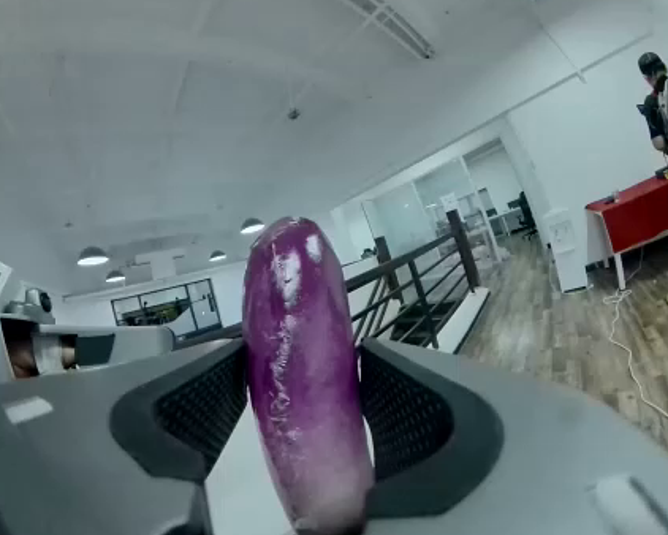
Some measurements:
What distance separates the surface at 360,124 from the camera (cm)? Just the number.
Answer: 373.9
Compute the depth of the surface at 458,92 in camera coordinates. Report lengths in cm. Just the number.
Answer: 256.9
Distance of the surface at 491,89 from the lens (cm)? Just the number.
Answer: 227.5
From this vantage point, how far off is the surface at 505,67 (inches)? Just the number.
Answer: 80.2
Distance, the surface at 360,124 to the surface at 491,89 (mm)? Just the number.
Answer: 2193
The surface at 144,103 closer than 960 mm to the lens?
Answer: nope
